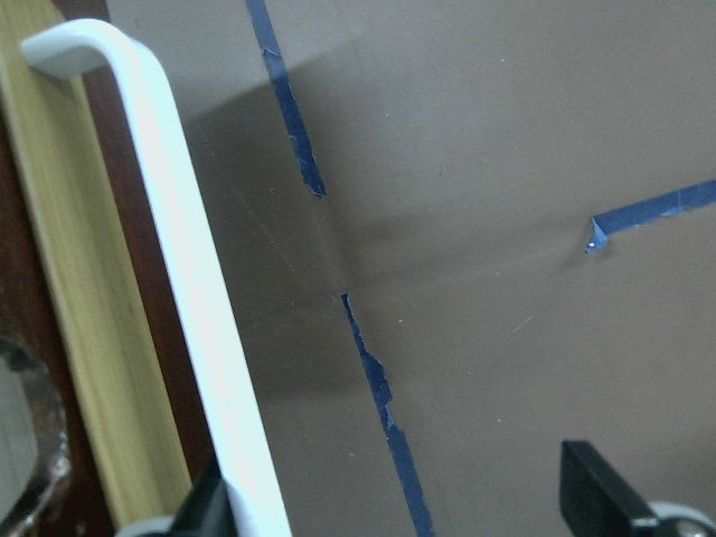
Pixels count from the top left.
Query: How much left-right adjustment before the fingers are lined up with the white handle (mm)? No need to be exact. Say it as you would aloud.
Result: Left: ninety-nine millimetres
Query: Find the gripper-frame vertical offset from the pointing axis to the white handle. (Unit: mm) No need to be exact. Say it as you would aloud.
Result: Up: one hundred twenty-five millimetres
Query: What's the approach-axis offset to the white handle from the fingertips (mm)? No need to be exact. Say it as you would aloud.
Result: Six millimetres
